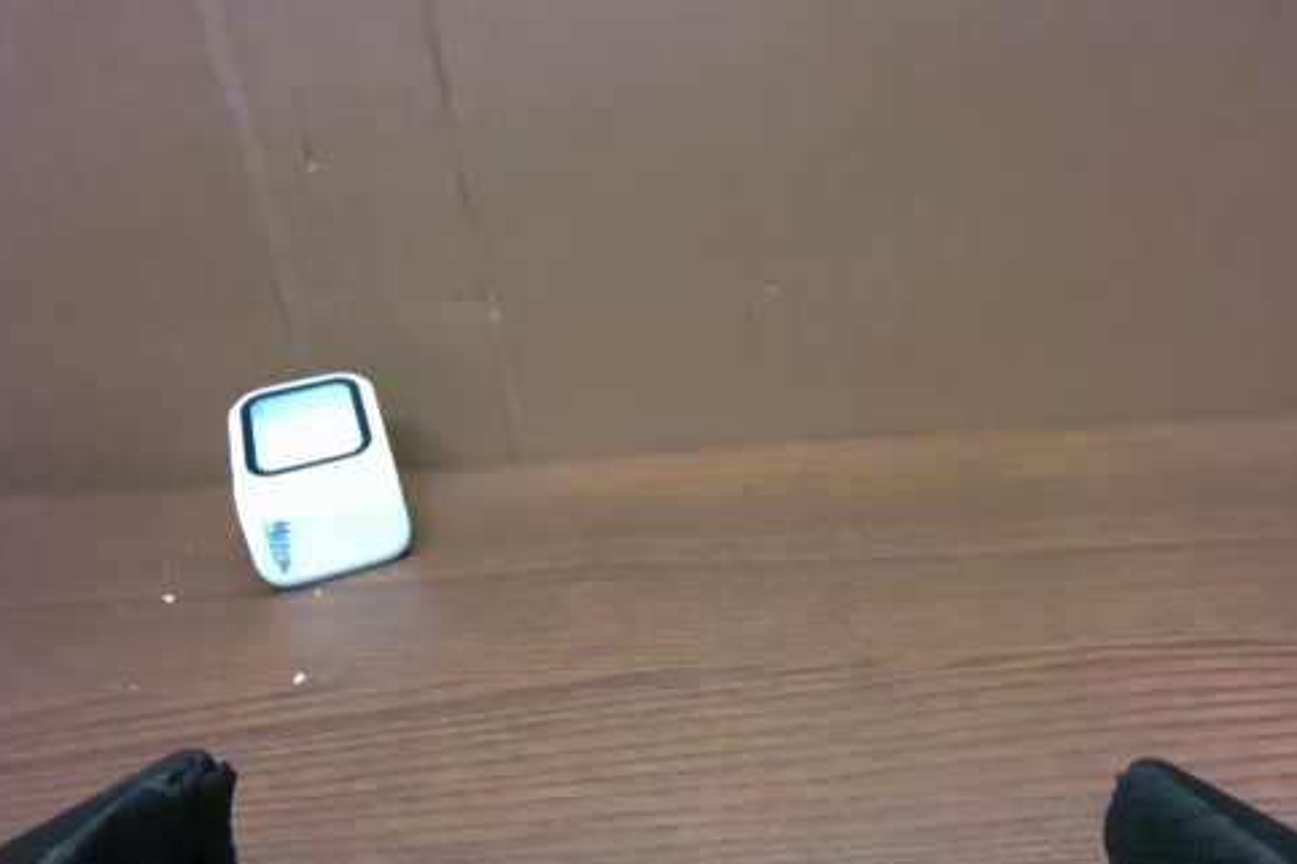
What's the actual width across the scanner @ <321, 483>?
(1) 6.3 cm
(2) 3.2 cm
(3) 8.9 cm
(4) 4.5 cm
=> 3
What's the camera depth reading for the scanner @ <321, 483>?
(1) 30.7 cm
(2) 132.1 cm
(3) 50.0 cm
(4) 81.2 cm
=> 3
